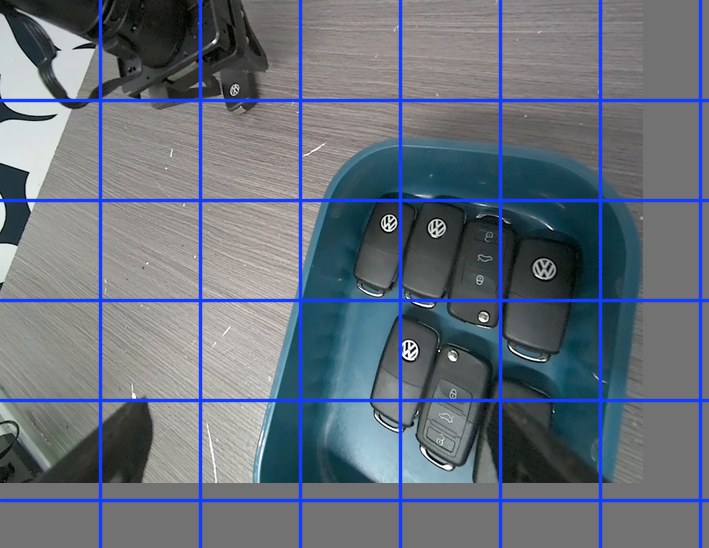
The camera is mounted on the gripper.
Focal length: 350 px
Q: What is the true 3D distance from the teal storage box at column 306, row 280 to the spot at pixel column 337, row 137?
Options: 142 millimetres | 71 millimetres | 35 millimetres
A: 142 millimetres
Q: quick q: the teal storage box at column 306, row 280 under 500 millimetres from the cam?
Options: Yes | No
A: Yes
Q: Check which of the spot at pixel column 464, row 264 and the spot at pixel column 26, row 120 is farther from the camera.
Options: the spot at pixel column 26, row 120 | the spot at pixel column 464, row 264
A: the spot at pixel column 26, row 120
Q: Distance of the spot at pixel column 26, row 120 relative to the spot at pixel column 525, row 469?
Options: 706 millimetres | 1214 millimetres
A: 706 millimetres
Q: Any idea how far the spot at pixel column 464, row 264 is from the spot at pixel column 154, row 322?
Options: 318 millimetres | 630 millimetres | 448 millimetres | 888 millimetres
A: 318 millimetres
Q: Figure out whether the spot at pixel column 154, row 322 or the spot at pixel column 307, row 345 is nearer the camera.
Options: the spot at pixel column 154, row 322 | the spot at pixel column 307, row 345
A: the spot at pixel column 307, row 345
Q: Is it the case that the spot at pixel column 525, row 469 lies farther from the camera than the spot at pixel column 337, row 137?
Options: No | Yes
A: No
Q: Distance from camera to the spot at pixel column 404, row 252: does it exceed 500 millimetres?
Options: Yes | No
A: No
